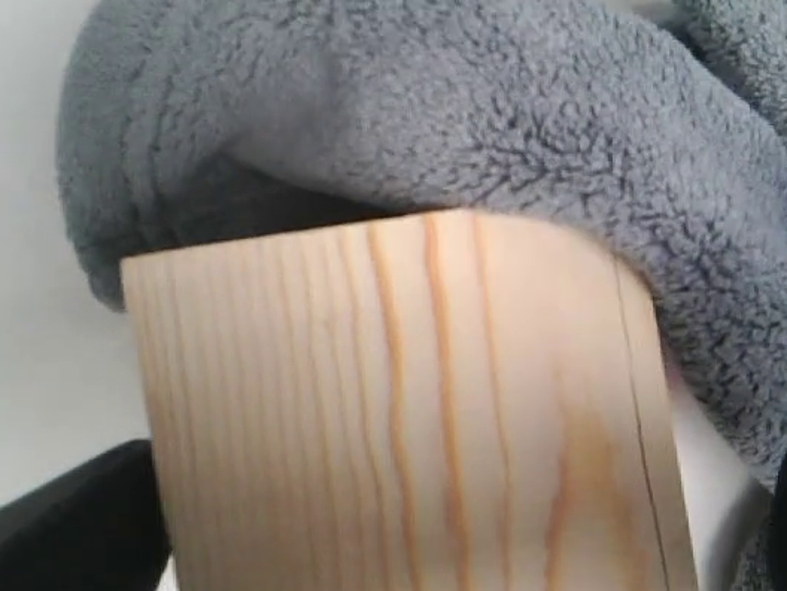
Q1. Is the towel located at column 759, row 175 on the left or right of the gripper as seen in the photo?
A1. right

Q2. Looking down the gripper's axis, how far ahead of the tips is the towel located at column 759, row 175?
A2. approx. 0.02 m

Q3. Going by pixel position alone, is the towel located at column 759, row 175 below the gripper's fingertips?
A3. no

